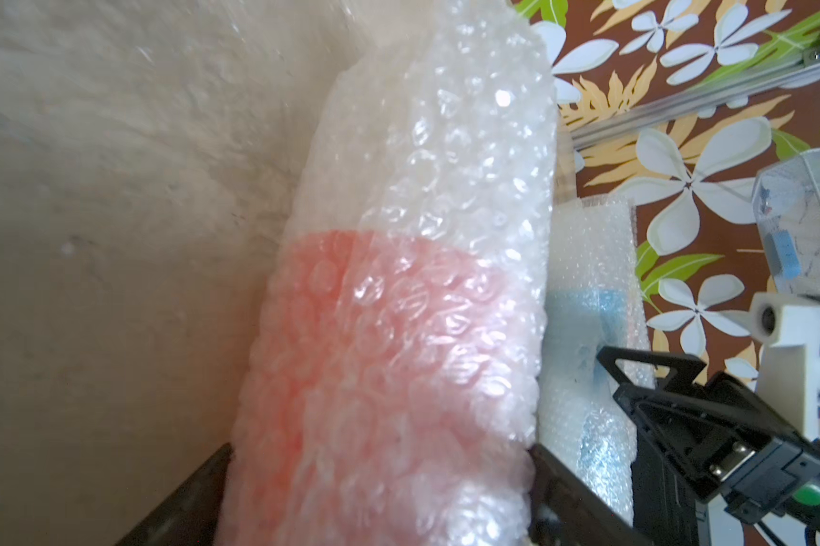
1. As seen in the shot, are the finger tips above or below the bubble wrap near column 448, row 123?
below
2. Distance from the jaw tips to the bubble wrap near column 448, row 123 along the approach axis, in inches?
approx. 1.2 inches
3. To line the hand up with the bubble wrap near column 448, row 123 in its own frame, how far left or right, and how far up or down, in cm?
1.7 centimeters to the right, 8.5 centimeters up
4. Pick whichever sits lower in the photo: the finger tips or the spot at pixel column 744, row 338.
the finger tips
